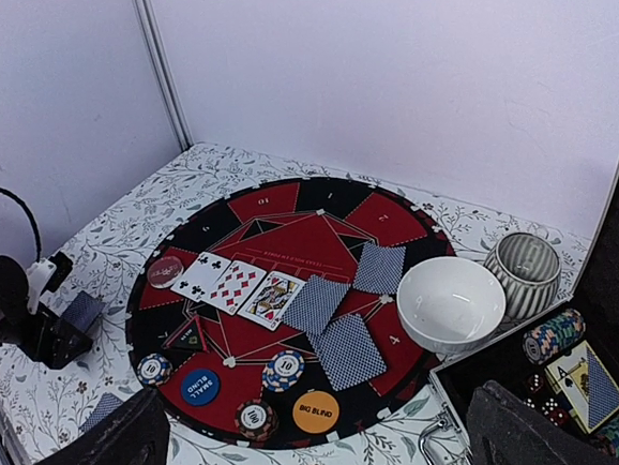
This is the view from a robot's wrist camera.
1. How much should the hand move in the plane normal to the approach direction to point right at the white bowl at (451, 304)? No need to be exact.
158 mm right, then 163 mm down.
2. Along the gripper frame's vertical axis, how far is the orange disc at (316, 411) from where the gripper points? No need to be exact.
236 mm down.
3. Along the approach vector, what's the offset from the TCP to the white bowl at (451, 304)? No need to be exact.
254 mm.
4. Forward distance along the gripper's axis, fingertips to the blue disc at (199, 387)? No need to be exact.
204 mm.
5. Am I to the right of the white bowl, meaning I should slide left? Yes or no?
No.
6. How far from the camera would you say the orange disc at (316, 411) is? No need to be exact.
346 mm.
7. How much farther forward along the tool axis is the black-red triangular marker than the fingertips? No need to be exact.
276 mm.
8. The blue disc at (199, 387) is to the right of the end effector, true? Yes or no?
No.
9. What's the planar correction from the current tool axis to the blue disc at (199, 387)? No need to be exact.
132 mm left, then 246 mm down.
